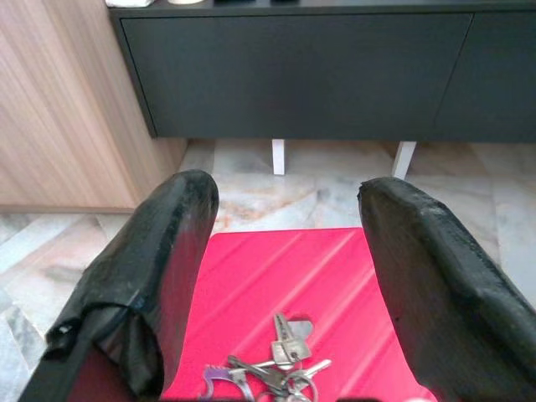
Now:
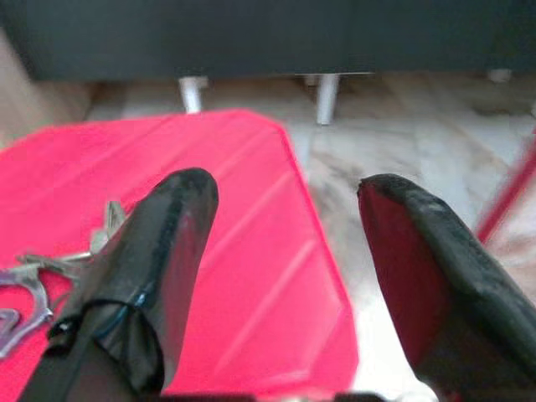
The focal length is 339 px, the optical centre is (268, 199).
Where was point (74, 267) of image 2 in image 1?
[267, 374]
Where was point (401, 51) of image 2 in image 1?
[486, 125]
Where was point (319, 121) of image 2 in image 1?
[395, 177]
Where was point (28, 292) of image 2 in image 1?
[238, 388]
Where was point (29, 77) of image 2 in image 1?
[151, 133]
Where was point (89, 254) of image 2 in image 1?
[274, 365]
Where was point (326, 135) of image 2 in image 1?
hidden
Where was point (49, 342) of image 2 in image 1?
on the gripper
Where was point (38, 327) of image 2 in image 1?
out of view
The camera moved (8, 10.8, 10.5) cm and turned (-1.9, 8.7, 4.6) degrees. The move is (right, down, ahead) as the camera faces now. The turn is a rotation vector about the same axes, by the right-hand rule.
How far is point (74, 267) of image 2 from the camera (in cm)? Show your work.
Same point in image 1: (267, 374)
Lens distortion: small
With the camera's turn undone = (267, 374) rotated by (1.9, -8.7, -4.6) degrees = (229, 363)
Parallax in x = 229 − 74 = 155 px
Pixels from centre = 229 − 268 = -39 px
Depth = (focal length × move right − pixels from centre × move ahead) / parallax = (339 × 8 − (-39) × 10.5) / 155 = (2712 − (-409.5)) / 155 = 3121.5 / 155 = 20.1 cm
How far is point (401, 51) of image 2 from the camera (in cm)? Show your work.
Same point in image 1: (486, 125)
Lens distortion: small
With the camera's turn undone = (486, 125) rotated by (1.9, -8.7, -4.6) degrees = (414, 105)
Parallax in y = 105 − 51 = 54 px
Pixels from centre = 105 − 199 = -94 px
Depth = (focal length × move down − pixels from centre × move ahead) / parallax = (339 × 10.8 − (-94) × 10.5) / 54 = (3661.2 − (-987)) / 54 = 4648.2 / 54 = 86.1 cm
